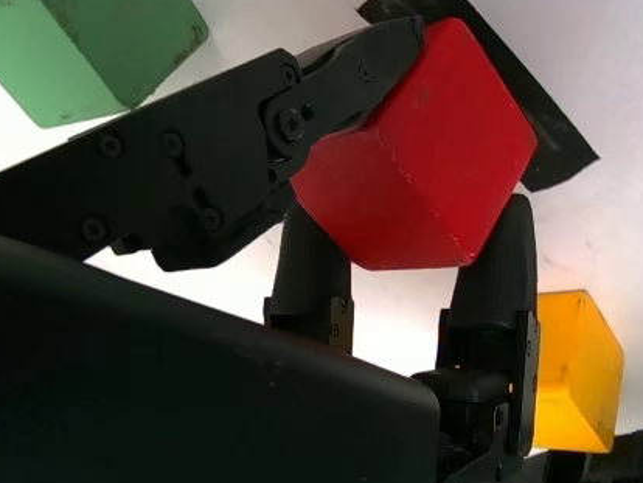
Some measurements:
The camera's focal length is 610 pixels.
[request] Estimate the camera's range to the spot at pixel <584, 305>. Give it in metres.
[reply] 0.224 m
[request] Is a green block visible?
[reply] yes
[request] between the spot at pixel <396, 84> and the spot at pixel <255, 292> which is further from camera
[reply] the spot at pixel <255, 292>
